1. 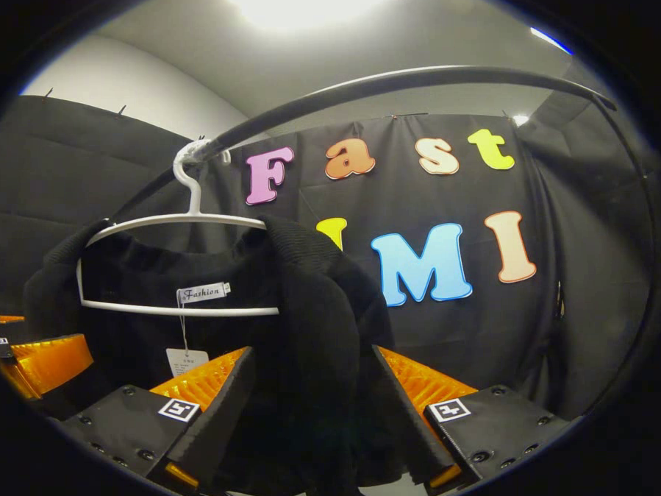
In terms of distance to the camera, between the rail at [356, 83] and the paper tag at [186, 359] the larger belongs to the paper tag.
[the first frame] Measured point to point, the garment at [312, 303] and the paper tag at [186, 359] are 151 millimeters apart.
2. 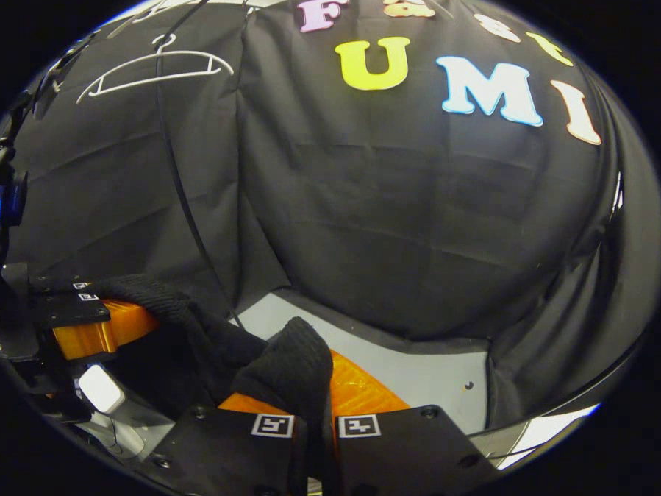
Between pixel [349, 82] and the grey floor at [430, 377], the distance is 1228 millimeters.
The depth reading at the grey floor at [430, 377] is 679 millimeters.
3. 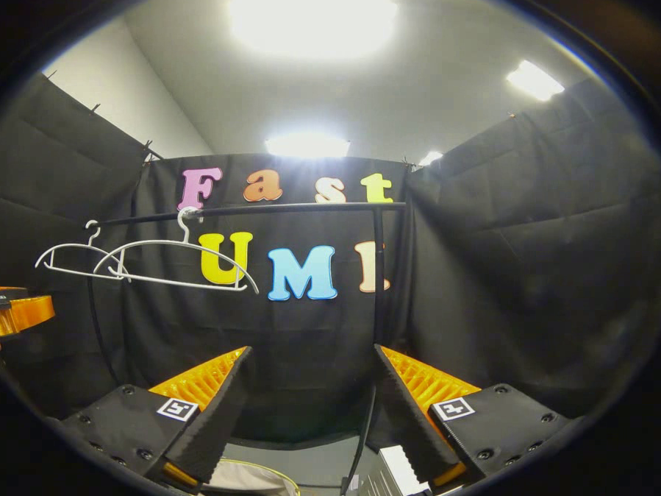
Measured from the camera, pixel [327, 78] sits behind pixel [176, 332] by 754 millimeters.
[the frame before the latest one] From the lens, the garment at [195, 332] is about 126 millimeters away.
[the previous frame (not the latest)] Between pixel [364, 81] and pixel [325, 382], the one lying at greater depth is pixel [364, 81].
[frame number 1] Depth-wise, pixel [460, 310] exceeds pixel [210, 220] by 508 millimeters.
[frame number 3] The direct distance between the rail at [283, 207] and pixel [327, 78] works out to 2211 millimeters.
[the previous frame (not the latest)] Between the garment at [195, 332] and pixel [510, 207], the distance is 856 millimeters.
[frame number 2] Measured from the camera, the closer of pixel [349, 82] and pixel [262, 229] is pixel [349, 82].
